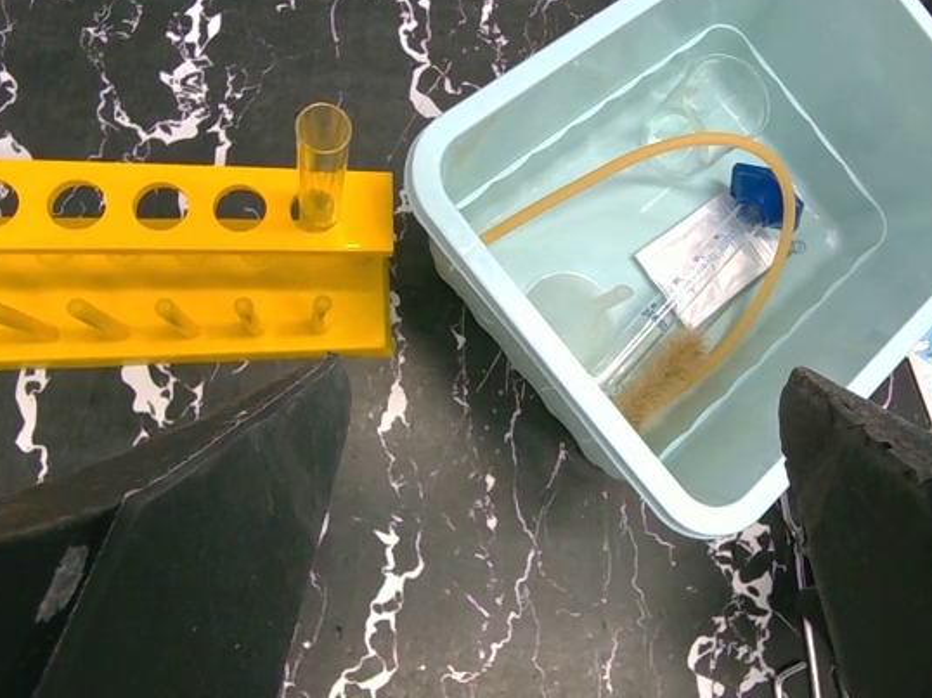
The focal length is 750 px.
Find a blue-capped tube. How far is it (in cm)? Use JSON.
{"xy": [716, 239], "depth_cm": 49.0}
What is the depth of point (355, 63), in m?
0.453
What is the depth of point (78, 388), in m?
0.375
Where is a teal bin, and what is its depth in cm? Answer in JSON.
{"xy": [612, 26], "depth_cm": 33.9}
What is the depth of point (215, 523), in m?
0.095
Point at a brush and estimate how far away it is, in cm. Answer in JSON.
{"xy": [664, 373], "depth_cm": 44.9}
